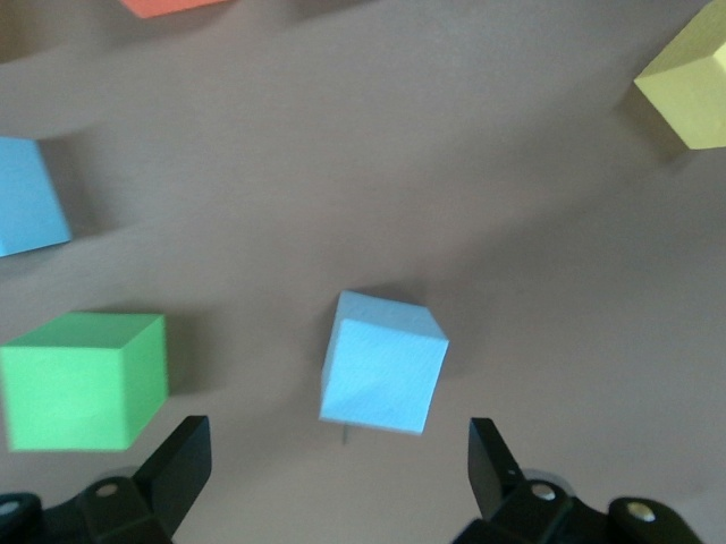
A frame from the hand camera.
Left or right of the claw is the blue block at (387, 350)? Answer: right
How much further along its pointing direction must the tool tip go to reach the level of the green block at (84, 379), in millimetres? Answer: about 63 mm
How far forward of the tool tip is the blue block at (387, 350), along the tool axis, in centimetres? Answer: about 7.2 cm
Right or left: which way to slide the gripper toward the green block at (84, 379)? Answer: left
